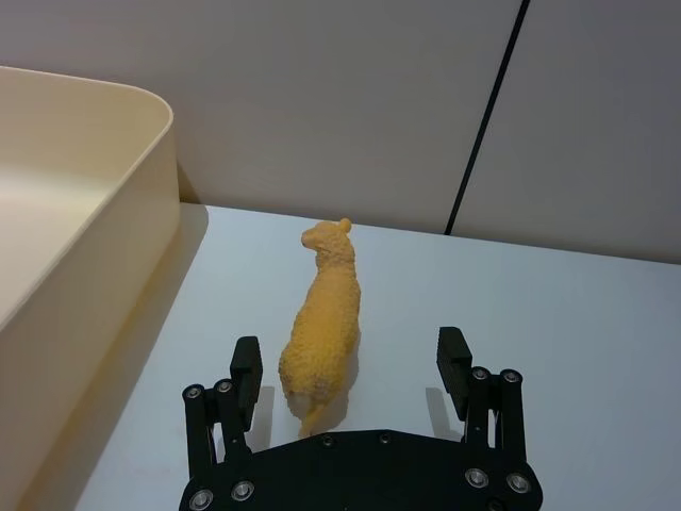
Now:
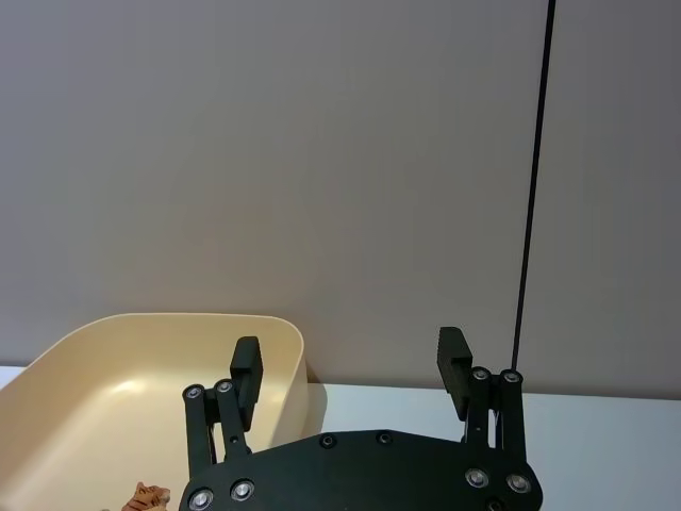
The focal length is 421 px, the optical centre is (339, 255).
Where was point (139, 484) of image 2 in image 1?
out of view
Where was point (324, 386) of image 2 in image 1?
[205, 209]
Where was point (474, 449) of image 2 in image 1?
on the gripper
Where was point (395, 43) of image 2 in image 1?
out of view
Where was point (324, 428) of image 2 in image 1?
[198, 253]
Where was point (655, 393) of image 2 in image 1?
[604, 245]
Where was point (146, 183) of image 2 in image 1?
out of view
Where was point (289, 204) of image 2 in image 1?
out of view
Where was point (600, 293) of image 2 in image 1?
[599, 93]
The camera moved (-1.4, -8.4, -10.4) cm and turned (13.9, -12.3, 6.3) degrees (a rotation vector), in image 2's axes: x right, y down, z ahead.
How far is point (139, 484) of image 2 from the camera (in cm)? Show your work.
Same point in image 1: out of view, so can't triangulate
Depth ≈ 29.2 cm
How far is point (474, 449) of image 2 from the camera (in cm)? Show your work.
Same point in image 1: it moves with the camera, so can't triangulate
Depth ≈ 10.9 cm
